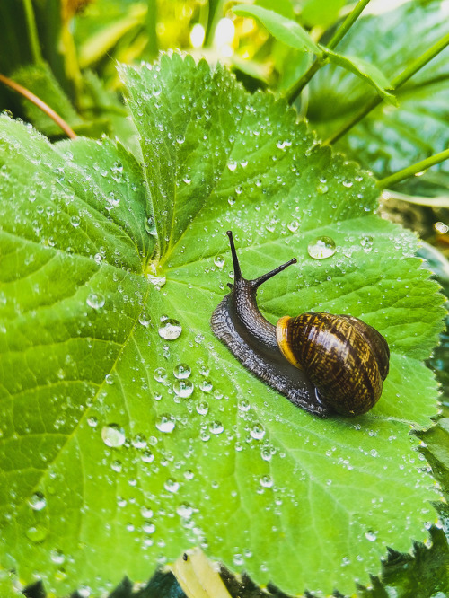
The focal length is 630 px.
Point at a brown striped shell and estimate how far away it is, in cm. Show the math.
Location: (337, 357)
Endpoints: (284, 316), (381, 393)
Apparent size = √((381 - 284)² + (393 - 316)²) = 124 px
Actual size ≈ 2.3 cm
Depth = focal length × actual size / apparent size = 630 × 2.3 / 124 = 11.7 cm
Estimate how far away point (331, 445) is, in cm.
11.2
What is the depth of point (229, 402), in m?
0.111
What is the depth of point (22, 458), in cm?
9.3
